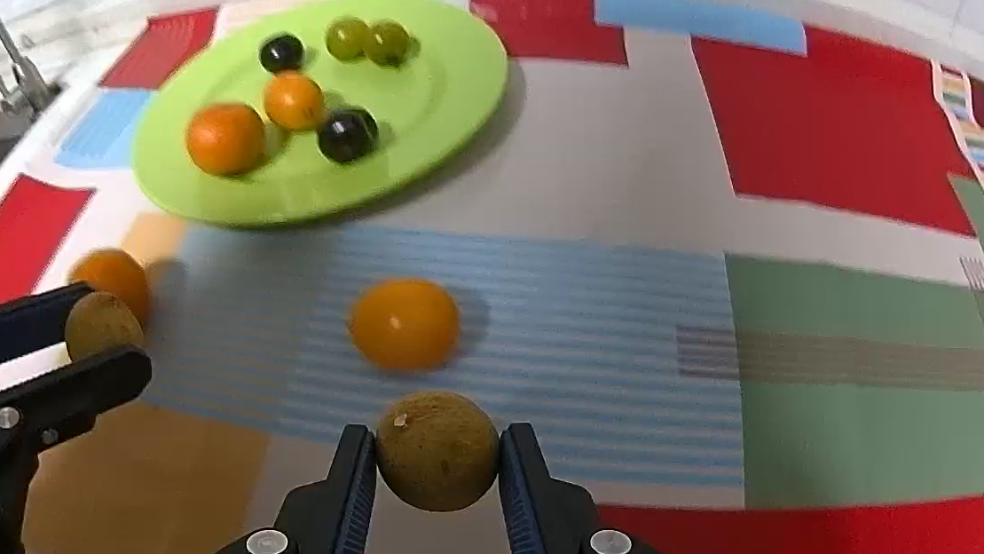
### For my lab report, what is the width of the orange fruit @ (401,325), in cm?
3.9 centimeters

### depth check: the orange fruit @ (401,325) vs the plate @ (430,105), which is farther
the plate

